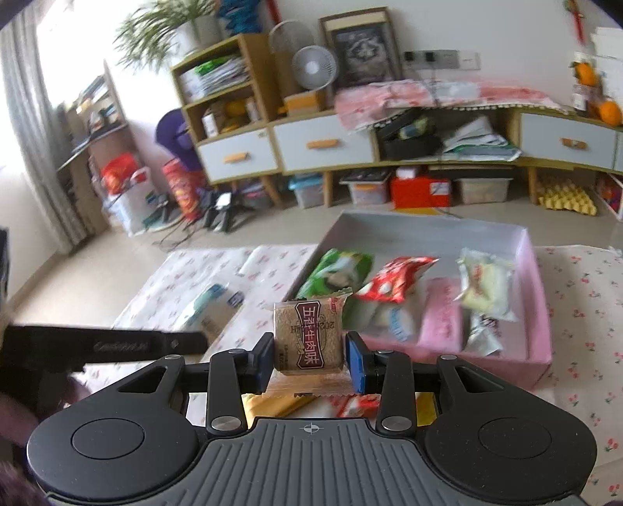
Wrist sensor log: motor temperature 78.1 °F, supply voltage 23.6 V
1. For this image, determine the depth of the dark red label at x=310, y=337.
5.1 inches
2. Please tell me the depth of pixel x=347, y=215 as seen from the camera.
15.1 inches
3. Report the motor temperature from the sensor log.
The motor temperature is 78.1 °F.
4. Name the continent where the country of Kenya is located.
Kenya is located in Africa.
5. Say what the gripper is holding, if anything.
The gripper is holding a small clear-wrapped snack packet with a dark red label.
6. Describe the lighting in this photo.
The room is brightly lit, with strong light coming in from the window at the upper left.
7. I want to know how far the pink box at x=539, y=311 is from the camera.
8.1 inches
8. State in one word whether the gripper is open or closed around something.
Closed
9. What depth does the camera see pixel x=115, y=244 at?
64.7 inches
